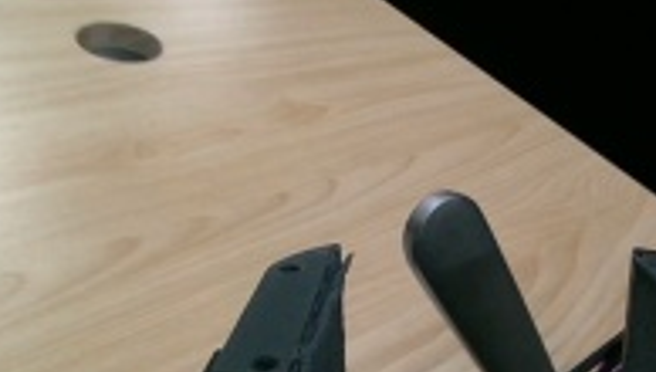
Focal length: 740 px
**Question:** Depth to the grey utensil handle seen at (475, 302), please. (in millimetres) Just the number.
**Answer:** 107

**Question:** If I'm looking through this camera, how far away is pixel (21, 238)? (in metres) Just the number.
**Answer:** 0.324

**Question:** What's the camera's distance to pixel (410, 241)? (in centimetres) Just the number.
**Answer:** 10.1

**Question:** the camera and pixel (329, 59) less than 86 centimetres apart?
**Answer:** yes

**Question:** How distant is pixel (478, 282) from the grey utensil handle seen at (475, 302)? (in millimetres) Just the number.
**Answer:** 3

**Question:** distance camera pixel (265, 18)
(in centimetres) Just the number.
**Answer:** 55.8

